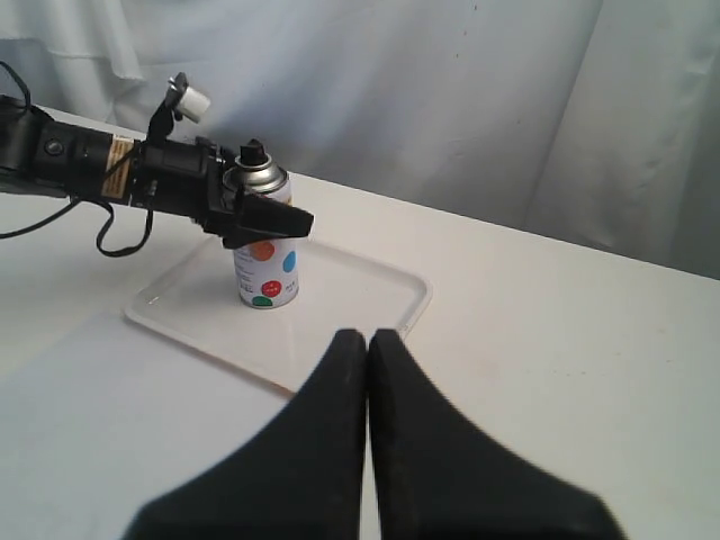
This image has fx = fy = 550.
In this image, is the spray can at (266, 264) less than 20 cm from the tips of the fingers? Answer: no
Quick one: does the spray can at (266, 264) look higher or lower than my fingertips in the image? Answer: higher
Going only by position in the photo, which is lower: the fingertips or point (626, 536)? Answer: point (626, 536)
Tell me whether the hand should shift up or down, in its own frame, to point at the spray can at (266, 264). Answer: down
